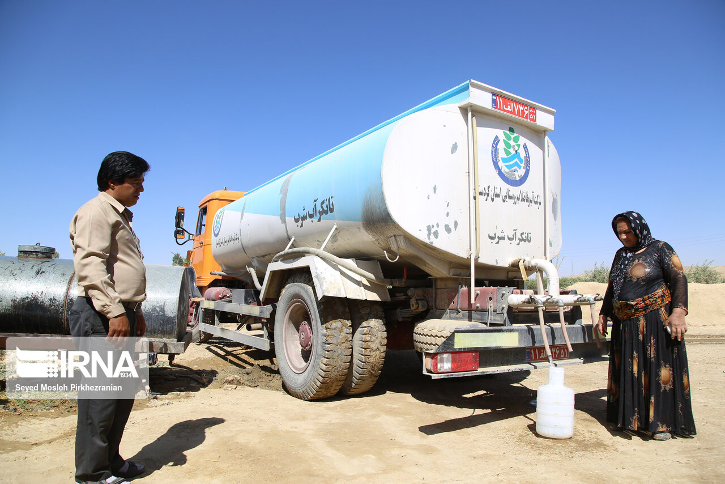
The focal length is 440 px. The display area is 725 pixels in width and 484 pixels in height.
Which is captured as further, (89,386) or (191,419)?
(191,419)

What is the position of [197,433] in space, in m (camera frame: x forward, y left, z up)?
(3.46, 1.31, -1.51)

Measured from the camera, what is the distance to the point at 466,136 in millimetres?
4062

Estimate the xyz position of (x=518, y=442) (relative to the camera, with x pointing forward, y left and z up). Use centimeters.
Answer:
(335, -119, -154)

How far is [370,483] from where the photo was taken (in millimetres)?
2641

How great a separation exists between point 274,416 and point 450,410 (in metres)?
1.69

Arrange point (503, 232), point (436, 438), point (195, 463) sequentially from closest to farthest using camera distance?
point (195, 463) < point (436, 438) < point (503, 232)

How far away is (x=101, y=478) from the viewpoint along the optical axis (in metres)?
2.35

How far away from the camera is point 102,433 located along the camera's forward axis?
232cm

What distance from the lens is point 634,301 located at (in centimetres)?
360

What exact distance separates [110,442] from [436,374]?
216 cm

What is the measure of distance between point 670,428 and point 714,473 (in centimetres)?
61

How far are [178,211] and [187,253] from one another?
4.82 ft

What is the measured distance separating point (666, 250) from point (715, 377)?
3.56 metres

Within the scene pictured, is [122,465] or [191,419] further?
[191,419]

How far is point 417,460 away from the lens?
9.86ft

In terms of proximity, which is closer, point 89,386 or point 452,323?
point 89,386

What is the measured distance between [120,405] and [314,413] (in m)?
2.03

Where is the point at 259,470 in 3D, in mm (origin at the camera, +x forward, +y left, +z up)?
(2787, 659, -1456)

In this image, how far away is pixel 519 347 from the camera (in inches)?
144

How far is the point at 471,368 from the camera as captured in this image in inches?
135

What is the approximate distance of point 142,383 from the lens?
15.6 feet

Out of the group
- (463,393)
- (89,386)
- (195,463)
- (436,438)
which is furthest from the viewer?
(463,393)
